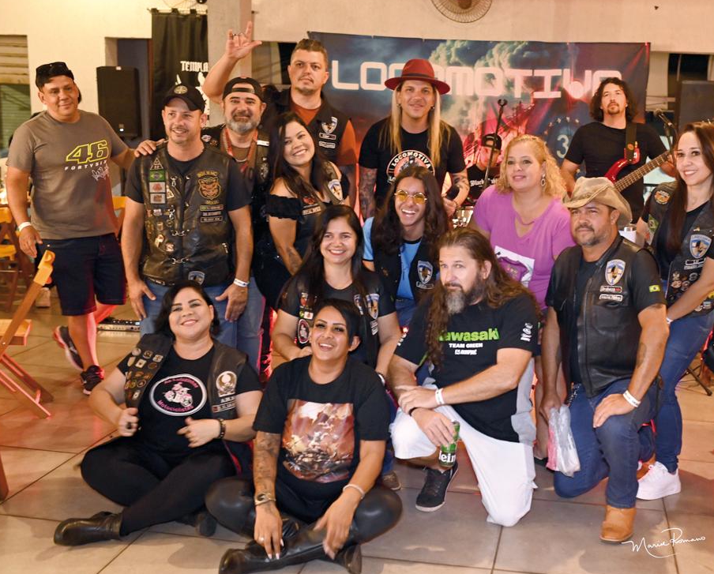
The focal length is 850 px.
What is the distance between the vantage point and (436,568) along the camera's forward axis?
3.08 metres

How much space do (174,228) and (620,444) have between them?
7.39 feet

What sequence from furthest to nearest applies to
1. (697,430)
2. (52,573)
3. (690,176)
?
(697,430) → (690,176) → (52,573)

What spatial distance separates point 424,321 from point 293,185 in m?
1.06

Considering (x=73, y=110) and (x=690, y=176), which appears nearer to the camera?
(x=690, y=176)

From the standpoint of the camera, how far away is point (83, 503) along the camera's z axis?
3606 millimetres

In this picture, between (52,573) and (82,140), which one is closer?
(52,573)

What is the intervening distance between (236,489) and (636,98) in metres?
6.47

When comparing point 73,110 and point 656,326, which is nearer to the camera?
point 656,326

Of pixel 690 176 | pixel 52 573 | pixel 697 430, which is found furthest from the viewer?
pixel 697 430

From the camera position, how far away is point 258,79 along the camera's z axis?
9.37 meters

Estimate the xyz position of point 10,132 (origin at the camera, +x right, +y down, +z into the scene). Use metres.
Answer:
(-4.15, -1.85, 10.18)

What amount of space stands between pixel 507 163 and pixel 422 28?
5.38 m

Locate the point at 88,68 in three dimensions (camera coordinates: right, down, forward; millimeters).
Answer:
(-3056, -2493, 9696)

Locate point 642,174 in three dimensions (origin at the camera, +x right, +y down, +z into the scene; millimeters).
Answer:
(1822, -716, 5403)

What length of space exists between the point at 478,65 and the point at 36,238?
509cm

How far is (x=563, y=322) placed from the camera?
144 inches

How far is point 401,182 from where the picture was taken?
3.94 meters

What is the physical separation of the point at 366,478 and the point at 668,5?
7283mm

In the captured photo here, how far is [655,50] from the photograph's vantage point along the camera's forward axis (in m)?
8.70

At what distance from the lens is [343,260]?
3.72m

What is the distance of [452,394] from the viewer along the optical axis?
3.38 meters

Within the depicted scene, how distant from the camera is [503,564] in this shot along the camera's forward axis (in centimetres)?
310
